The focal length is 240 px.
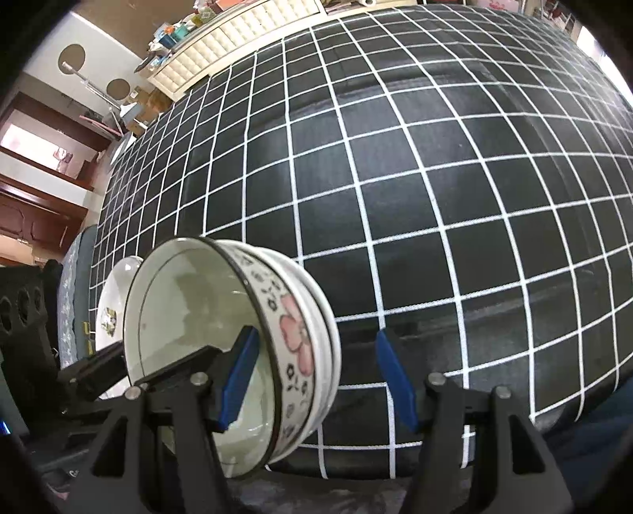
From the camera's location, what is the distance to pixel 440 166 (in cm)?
14.2

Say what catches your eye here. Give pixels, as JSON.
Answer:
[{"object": "bowls", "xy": [292, 328]}]

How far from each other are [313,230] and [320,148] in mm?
73

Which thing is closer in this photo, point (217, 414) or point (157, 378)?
point (217, 414)

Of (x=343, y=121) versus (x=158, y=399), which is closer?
(x=158, y=399)

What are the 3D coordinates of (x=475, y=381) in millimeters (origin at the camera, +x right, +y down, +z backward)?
(94, 68, -110)

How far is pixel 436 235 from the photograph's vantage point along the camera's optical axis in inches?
5.36

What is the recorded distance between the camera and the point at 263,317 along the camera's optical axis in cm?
7.3

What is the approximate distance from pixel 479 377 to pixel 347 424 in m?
0.088

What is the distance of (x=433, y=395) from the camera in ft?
0.209

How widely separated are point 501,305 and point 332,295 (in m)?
0.109

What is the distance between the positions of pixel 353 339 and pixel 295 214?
0.097 meters

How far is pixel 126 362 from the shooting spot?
0.092m

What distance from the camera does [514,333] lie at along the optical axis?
0.106 meters

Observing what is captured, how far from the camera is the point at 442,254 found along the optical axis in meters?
0.133

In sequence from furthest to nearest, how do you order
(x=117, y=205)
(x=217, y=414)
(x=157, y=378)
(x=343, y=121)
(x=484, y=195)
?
(x=117, y=205)
(x=343, y=121)
(x=484, y=195)
(x=157, y=378)
(x=217, y=414)

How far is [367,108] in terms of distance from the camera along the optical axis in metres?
0.171

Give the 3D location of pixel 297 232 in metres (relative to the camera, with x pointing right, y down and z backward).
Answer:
(-0.014, -0.026, -0.172)
